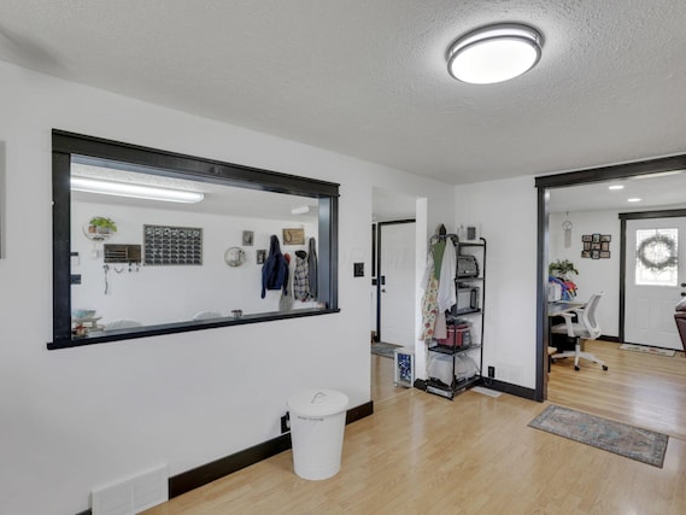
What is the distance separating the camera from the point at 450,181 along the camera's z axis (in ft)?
12.7

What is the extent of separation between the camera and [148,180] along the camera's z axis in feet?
10.6

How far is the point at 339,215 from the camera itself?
295 cm

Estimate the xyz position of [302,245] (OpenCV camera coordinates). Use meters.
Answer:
(-0.65, -0.19, 5.92)

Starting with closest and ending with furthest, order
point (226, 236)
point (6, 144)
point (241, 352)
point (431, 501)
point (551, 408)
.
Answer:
point (6, 144)
point (431, 501)
point (241, 352)
point (551, 408)
point (226, 236)

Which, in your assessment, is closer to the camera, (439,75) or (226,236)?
(439,75)

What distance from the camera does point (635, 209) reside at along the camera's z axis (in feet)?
17.9

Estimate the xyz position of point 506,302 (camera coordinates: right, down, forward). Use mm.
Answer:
(1684, 458, 3683)

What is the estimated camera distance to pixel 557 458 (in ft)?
8.02

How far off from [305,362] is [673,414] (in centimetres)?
324

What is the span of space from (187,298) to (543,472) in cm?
446

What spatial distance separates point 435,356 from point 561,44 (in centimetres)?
299

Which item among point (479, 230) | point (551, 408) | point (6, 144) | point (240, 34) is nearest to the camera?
point (240, 34)

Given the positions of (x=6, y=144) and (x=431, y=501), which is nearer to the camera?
(x=6, y=144)

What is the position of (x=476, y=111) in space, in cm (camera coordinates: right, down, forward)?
(75, -82, 202)

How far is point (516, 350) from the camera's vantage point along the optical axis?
141 inches

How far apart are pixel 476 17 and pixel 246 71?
1.00 meters

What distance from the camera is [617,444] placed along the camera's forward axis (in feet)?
8.55

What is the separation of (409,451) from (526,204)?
2523 mm

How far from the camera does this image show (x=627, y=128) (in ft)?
7.24

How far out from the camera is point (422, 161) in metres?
3.09

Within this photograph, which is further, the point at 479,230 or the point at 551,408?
the point at 479,230

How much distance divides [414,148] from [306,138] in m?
0.81
